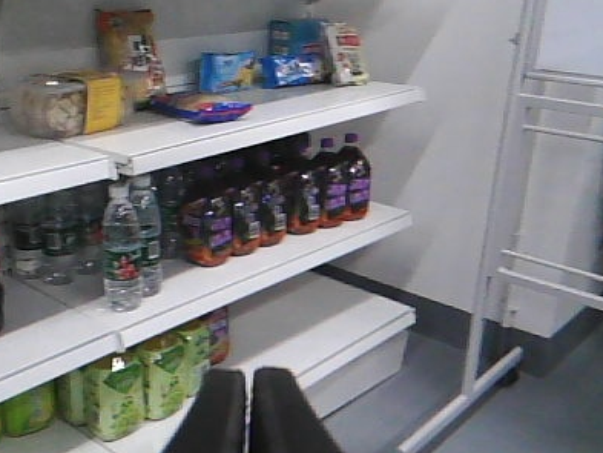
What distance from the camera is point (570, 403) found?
188.1cm

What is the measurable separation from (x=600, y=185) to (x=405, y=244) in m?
0.505

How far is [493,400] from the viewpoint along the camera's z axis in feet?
6.145

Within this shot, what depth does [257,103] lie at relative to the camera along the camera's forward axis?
1.536m

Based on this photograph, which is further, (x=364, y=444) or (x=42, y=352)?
(x=364, y=444)

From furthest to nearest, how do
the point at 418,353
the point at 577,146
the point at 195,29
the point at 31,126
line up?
the point at 418,353, the point at 577,146, the point at 195,29, the point at 31,126

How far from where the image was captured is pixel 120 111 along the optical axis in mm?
1282

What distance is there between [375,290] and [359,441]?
0.596m

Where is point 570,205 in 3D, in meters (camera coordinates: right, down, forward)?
(0.610, -0.048, 1.794)

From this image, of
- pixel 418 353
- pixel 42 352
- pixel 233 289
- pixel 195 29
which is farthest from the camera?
pixel 418 353

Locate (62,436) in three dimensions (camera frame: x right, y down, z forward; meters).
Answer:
(-0.432, 0.380, 1.344)

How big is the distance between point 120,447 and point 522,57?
101.4cm

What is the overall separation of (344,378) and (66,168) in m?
0.919

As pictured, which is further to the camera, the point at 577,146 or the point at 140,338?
the point at 577,146

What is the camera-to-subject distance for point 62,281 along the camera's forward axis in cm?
138.6

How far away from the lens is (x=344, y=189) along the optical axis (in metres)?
1.703

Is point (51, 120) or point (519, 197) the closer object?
point (51, 120)

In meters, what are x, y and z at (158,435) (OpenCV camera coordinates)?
(-0.261, 0.381, 1.366)

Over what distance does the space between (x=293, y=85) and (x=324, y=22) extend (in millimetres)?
173

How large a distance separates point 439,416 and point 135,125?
2.917 ft

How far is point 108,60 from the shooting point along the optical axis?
143.8 centimetres

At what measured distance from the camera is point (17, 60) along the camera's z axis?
1322mm

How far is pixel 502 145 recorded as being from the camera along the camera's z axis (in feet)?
4.927
